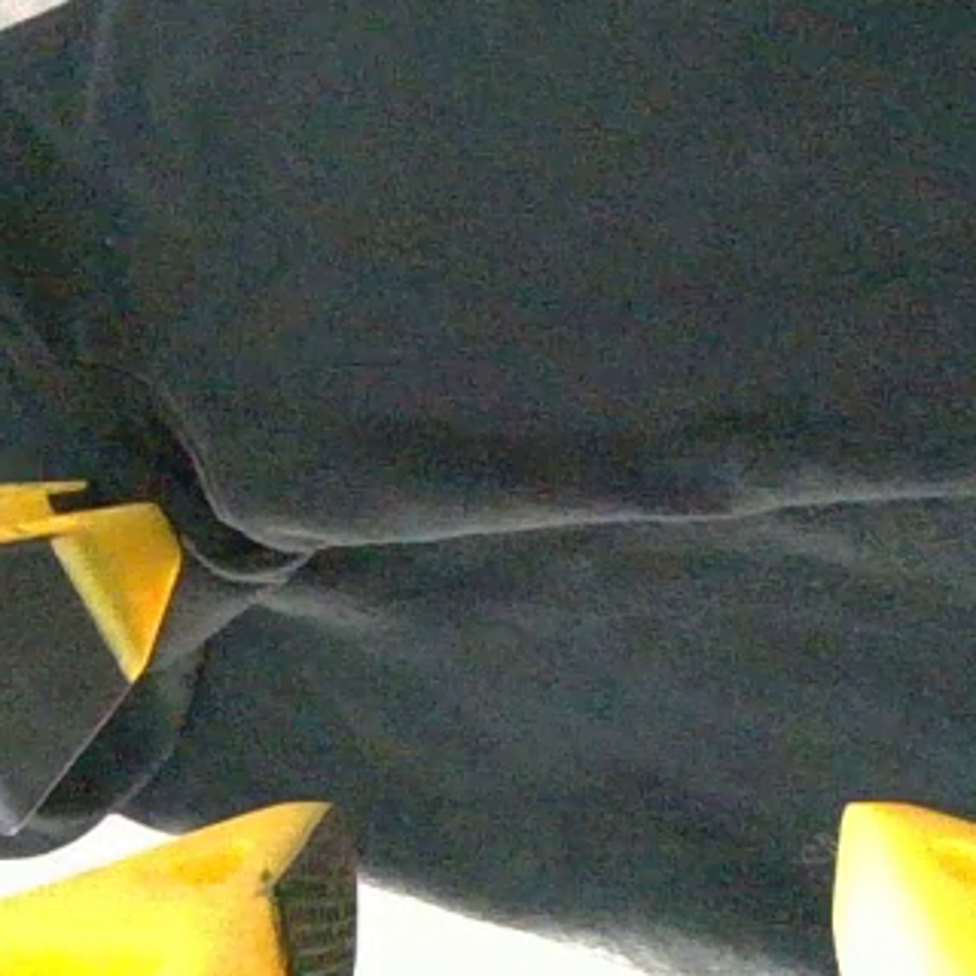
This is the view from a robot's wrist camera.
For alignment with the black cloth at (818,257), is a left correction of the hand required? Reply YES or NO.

NO.

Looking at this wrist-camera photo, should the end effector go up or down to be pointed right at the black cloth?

Up.

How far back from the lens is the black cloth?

About 18.1 centimetres.

